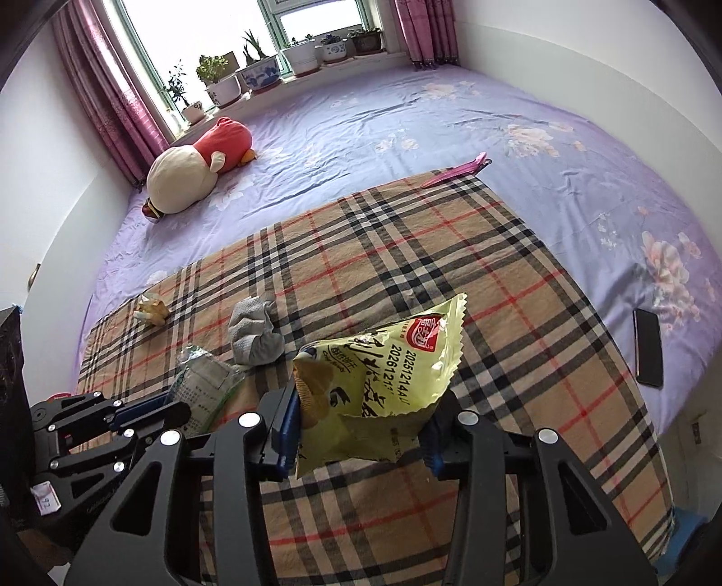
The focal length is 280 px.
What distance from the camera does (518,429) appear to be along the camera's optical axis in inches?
4.54

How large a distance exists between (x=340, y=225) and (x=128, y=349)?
0.273 meters

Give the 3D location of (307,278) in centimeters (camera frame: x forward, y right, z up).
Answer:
(21.4, -4.1, 1.4)

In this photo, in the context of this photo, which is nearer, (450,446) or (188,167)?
(450,446)

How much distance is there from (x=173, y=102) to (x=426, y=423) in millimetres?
1916

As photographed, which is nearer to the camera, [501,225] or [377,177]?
[501,225]

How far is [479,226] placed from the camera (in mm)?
202

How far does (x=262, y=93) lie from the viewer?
46.48 inches

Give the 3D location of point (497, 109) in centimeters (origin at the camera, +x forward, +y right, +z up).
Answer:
(81.1, 54.3, 74.0)

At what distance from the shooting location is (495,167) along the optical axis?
2.036 feet

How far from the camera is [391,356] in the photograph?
3.51 inches

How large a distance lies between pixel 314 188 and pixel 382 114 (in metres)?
0.531

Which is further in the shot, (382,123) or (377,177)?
(382,123)

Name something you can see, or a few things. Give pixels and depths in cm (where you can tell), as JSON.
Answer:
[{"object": "yellow-green snack bag", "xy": [388, 383], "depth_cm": 8.8}, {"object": "black phone", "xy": [649, 347]}, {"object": "pink strip", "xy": [456, 174], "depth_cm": 25.0}]

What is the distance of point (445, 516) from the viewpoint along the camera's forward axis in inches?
3.93

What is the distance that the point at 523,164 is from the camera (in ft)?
1.992

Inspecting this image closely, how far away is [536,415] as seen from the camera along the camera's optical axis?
0.381 feet

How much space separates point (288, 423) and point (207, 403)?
0.122 metres
